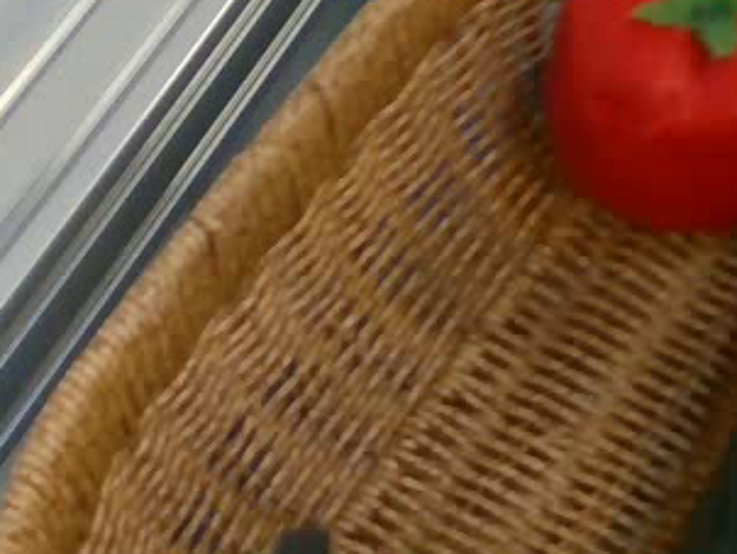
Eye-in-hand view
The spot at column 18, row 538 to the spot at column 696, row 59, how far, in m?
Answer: About 0.178 meters.
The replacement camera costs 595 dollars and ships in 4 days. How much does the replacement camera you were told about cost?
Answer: The replacement camera costs 595 dollars.
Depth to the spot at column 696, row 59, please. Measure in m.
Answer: About 0.330 meters.
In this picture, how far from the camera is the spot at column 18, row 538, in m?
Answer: About 0.283 meters.
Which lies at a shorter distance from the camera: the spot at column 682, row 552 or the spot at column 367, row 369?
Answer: The spot at column 682, row 552.
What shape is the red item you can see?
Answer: It is rounded, like a slightly lumpy ball.
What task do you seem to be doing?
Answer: I seem to be picking up a tomato-like item from a wicker basket or putting it in, though the photo doesn't show which.
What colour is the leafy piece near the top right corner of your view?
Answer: Green
